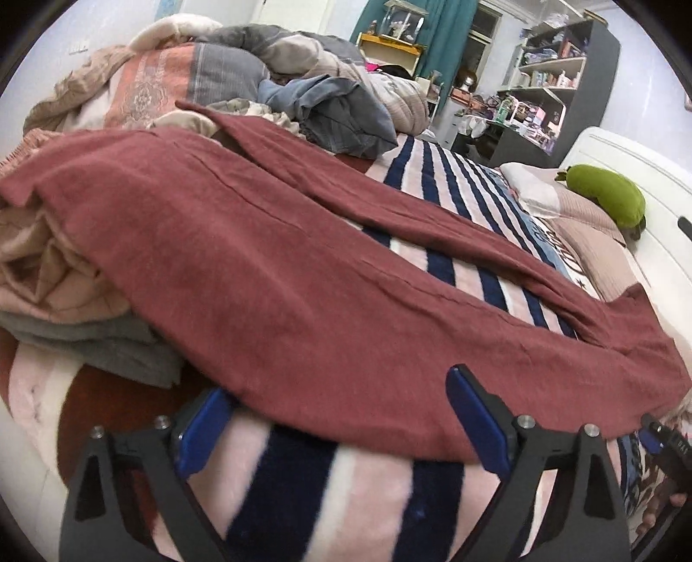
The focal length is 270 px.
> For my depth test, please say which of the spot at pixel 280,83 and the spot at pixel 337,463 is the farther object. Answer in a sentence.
The farther one is the spot at pixel 280,83.
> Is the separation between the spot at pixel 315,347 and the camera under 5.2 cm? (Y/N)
N
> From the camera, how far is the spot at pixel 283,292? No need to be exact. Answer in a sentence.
It's about 12 cm away.
